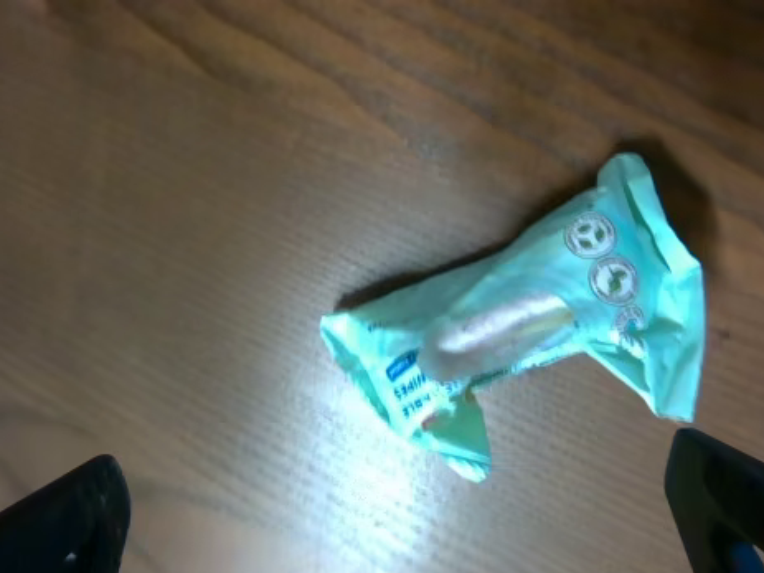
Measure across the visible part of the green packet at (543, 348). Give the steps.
Real size: about 10.3 cm
Opposite edges: (395, 430), (698, 263)
Size in the image = sqrt((698 - 395)^2 + (430 - 263)^2) = 346 px
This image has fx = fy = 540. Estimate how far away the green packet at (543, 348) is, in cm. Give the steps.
Distance = focal length * real size / size in the image = 540 * 10.3 / 346 = 16.1 cm
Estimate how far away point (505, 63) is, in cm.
17.9
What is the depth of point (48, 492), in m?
0.078
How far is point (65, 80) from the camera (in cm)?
22.4
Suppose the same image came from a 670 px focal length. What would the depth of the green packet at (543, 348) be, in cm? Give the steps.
Distance = focal length * real size / size in the image = 670 * 10.3 / 346 = 19.9 cm
